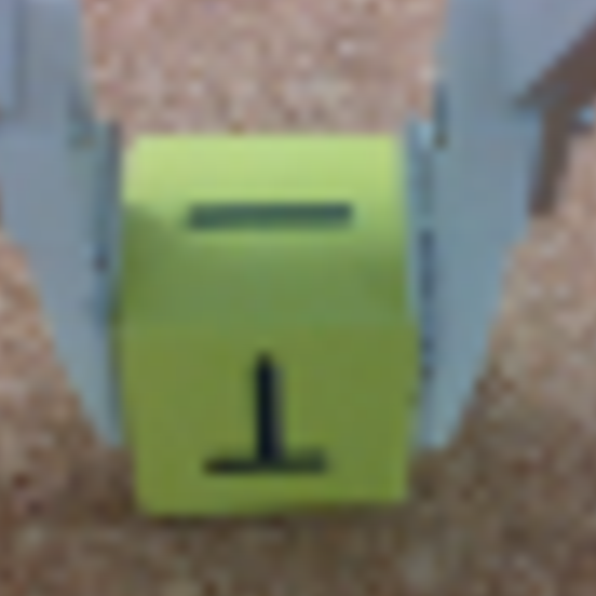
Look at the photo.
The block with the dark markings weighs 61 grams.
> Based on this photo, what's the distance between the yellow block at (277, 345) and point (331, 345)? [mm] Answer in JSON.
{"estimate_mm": 6}
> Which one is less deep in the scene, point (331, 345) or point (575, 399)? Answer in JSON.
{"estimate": "point (331, 345)"}
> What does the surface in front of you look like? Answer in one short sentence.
It is a speckled brownish surface, a bit like cork.
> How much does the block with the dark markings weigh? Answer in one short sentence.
The block with the dark markings weighs 61 grams.
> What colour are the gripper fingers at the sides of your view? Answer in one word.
Grey
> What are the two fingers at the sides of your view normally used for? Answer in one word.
Gripping
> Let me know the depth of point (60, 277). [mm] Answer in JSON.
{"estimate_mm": 161}
